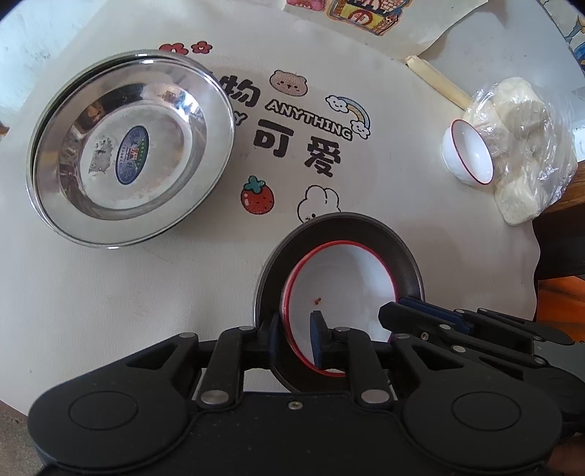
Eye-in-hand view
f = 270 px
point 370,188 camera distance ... 242 millimeters
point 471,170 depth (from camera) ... 297 millimeters
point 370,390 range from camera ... 62 millimeters
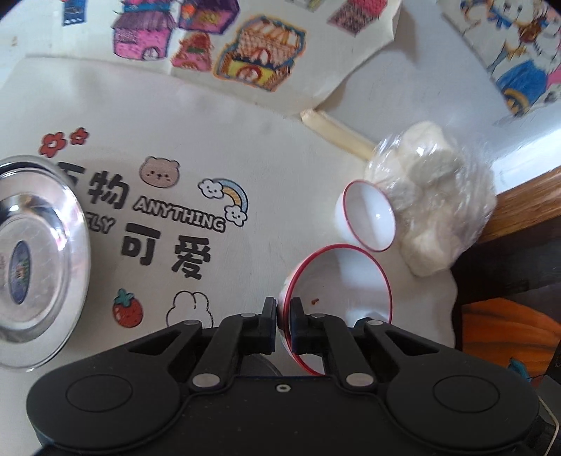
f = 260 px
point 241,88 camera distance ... 278 millimeters
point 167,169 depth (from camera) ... 223 millimeters
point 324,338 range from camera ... 95 millimeters
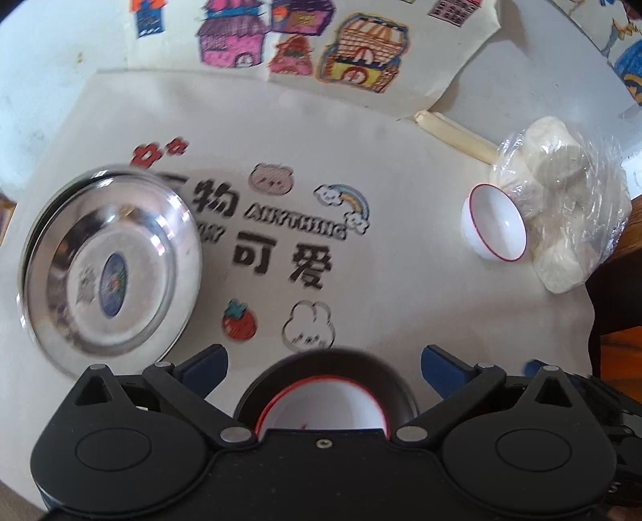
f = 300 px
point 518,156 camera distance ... 257 millimeters
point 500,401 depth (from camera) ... 79 millimeters
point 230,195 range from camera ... 238 millimeters
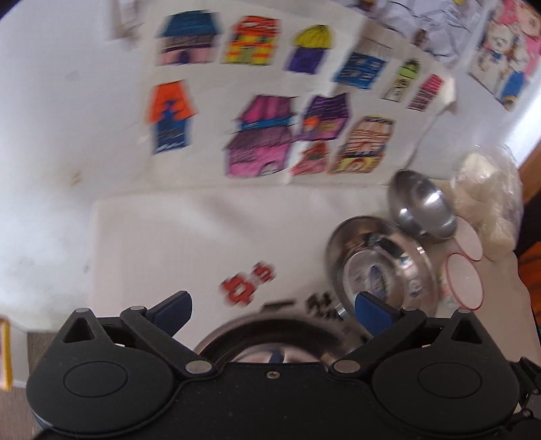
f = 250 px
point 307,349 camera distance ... 186 millimeters
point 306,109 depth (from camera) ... 236 millimeters
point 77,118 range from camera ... 162 millimeters
